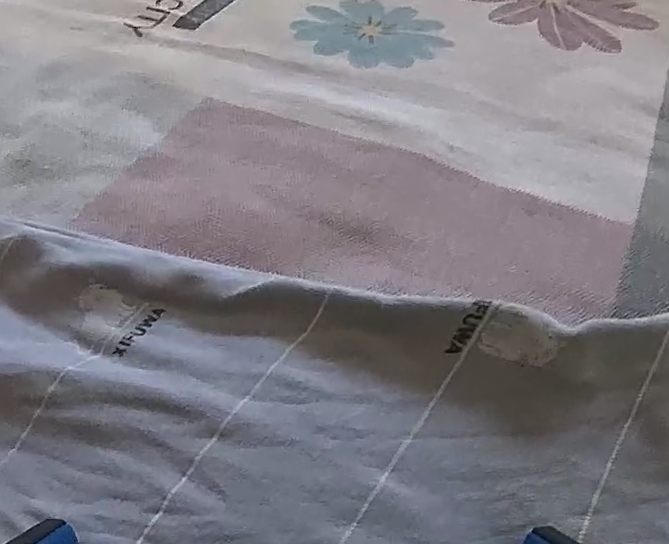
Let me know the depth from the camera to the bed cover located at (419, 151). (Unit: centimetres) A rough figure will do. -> Roughly 25 cm.
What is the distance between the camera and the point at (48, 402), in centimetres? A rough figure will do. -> The point at (48, 402) sits about 17 cm away.
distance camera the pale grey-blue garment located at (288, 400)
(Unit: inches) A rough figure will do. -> Around 7 in.
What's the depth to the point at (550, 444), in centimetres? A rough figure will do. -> 16 cm, roughly.
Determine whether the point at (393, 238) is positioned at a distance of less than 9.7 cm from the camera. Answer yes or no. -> No.
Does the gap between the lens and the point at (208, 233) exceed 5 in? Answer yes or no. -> Yes.
